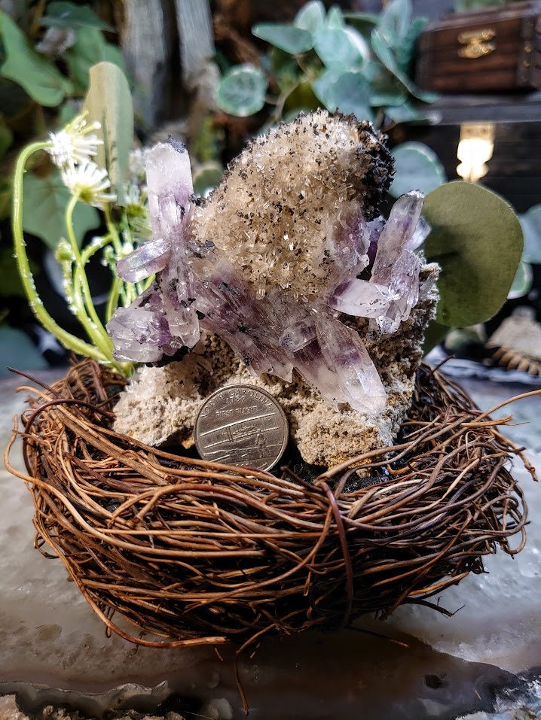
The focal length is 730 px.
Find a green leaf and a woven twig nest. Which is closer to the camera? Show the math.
Green leaf: pixel (471, 251), depth ≈ 22.4 cm
Woven twig nest: pixel (263, 518), depth ≈ 17.2 cm
Comparison: 17.2 < 22.4
Closer: woven twig nest
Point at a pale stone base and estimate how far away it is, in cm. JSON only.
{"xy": [302, 405], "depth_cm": 20.4}
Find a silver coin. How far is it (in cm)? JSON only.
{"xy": [241, 427], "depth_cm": 19.4}
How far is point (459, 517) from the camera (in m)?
0.178
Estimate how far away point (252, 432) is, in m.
0.195
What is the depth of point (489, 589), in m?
0.218
